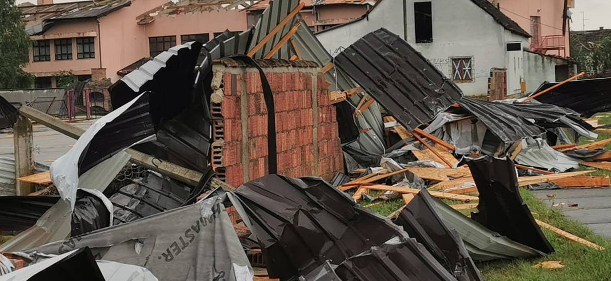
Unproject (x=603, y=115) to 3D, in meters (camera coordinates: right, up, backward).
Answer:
(10.11, 0.85, -26.94)

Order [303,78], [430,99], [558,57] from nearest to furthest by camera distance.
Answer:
[303,78]
[430,99]
[558,57]

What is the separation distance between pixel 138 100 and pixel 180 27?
44071 millimetres

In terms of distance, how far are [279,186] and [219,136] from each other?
2.10m

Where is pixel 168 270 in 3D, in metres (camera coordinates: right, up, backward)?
(-0.95, -0.91, -5.77)

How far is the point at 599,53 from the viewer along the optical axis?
186ft

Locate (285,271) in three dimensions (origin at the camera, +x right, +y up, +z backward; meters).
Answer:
(-0.13, -0.86, -5.38)

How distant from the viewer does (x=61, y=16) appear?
5104 centimetres

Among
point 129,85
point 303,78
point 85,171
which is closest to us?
point 85,171

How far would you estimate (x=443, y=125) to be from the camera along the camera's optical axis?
44.1ft

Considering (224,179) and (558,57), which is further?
(558,57)

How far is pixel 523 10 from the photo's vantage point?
45.9 meters

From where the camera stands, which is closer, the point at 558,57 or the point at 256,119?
the point at 256,119

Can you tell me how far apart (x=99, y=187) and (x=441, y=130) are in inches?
300

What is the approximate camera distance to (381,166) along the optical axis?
11713 millimetres

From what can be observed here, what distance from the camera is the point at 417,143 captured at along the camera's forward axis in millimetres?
13519

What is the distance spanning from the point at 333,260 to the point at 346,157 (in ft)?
23.0

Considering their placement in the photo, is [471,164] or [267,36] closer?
[471,164]

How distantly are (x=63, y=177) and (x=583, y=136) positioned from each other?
1187 centimetres

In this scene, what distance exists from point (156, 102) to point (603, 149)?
8603mm

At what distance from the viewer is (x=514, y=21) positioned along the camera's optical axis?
45.0m

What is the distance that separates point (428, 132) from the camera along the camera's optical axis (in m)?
13.4

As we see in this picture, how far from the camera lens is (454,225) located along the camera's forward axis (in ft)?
19.6
